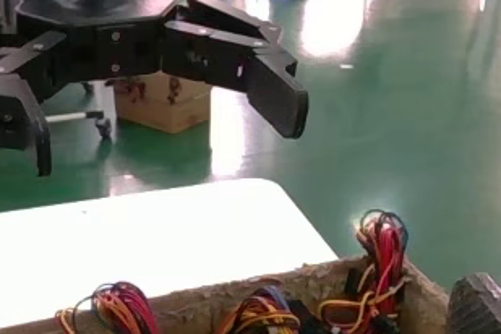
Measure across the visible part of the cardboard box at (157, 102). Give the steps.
Actual span ≈ 40.6 cm
Endpoints: (115, 102), (209, 102)
Apparent span = 209 - 115 = 94 px
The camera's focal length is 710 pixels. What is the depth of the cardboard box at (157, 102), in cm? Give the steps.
Depth = focal length × actual span / apparent span = 710 × 40.6 / 94 = 306.7 cm
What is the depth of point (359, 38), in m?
4.027
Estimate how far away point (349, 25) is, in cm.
422.7
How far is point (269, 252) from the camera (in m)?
1.017
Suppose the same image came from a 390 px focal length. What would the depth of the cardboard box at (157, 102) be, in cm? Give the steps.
Depth = focal length × actual span / apparent span = 390 × 40.6 / 94 = 168.4 cm
